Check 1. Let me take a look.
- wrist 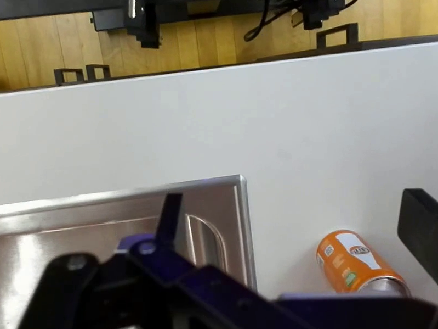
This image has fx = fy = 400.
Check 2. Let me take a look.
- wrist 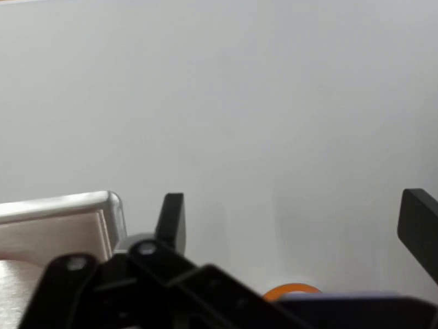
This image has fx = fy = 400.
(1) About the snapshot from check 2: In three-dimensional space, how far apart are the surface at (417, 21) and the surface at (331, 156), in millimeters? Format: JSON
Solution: {"result_mm": 83}
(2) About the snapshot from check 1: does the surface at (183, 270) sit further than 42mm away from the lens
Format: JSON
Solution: {"result": true}
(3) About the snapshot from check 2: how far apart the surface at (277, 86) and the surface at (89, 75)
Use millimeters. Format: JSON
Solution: {"result_mm": 98}
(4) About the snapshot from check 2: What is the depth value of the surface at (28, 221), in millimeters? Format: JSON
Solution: {"result_mm": 219}
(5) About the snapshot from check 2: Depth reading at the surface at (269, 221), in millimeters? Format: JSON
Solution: {"result_mm": 232}
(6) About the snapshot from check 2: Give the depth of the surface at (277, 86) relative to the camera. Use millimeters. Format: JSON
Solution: {"result_mm": 215}
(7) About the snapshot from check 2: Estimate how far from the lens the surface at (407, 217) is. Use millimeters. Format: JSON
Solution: {"result_mm": 156}
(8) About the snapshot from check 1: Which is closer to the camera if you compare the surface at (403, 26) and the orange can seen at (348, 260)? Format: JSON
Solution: {"result": "orange can seen at (348, 260)"}
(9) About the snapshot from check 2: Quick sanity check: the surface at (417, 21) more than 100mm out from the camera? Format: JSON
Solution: {"result": true}
